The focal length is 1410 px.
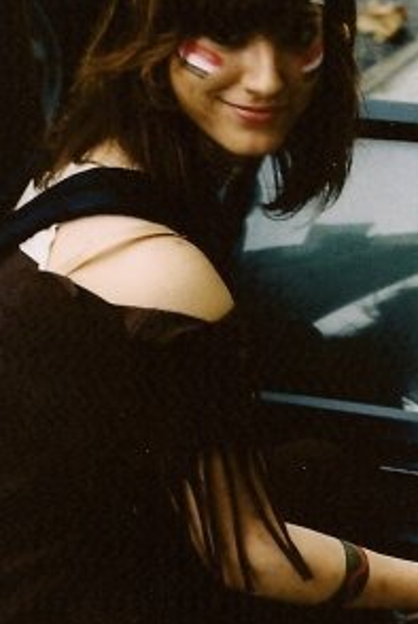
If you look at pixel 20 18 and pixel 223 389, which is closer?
pixel 223 389

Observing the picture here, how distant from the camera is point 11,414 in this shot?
1.63 m

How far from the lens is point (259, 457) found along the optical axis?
165 cm

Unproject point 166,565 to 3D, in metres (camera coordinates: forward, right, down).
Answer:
(1.76, -0.05, 0.32)

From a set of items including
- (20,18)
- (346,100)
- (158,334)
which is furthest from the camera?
(20,18)

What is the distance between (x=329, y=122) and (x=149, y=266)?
42 cm

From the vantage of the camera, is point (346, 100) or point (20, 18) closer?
point (346, 100)

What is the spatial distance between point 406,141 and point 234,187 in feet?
1.02

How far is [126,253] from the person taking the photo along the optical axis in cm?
158

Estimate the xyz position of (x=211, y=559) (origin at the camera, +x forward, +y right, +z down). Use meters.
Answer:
(1.70, 0.00, 0.30)

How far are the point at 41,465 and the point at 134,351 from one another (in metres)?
0.20

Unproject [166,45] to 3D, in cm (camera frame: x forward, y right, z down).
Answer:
(165, -5, -31)

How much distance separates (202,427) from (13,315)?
0.81 feet

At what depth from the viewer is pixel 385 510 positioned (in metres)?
1.91

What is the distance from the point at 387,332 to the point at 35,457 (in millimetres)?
668

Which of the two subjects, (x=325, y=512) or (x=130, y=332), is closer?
(x=130, y=332)

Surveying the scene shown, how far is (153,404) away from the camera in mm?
1580

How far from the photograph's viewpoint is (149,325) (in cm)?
153

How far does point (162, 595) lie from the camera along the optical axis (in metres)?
1.77

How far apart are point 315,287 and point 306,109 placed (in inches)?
16.6

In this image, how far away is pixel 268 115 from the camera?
5.59 ft

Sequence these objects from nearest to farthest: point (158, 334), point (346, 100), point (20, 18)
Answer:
point (158, 334) → point (346, 100) → point (20, 18)

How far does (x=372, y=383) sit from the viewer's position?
2.05 metres
